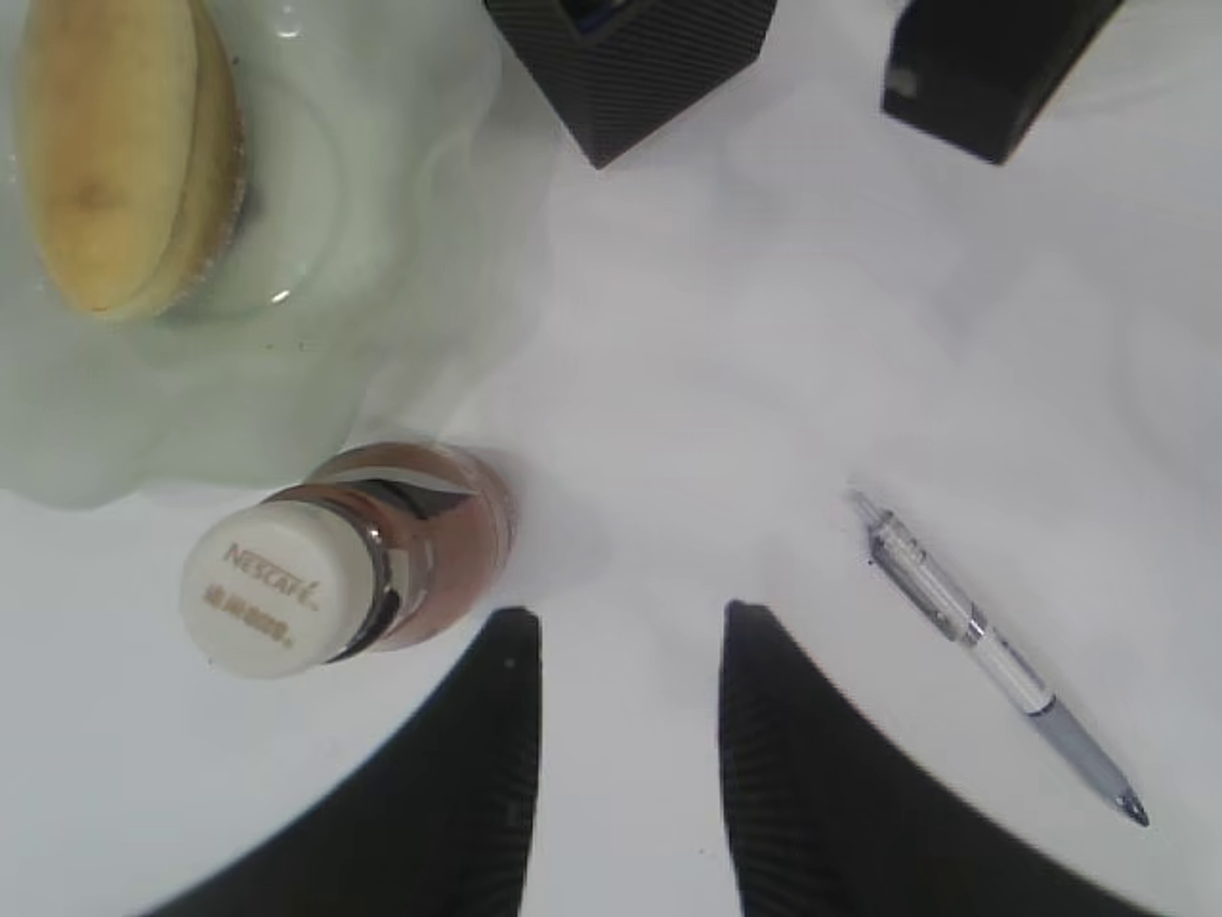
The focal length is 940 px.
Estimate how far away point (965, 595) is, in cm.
32.8
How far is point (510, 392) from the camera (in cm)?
33.5
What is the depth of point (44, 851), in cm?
33.1
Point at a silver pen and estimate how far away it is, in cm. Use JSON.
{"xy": [898, 553], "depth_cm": 32.6}
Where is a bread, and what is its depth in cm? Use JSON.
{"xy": [128, 119], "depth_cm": 27.3}
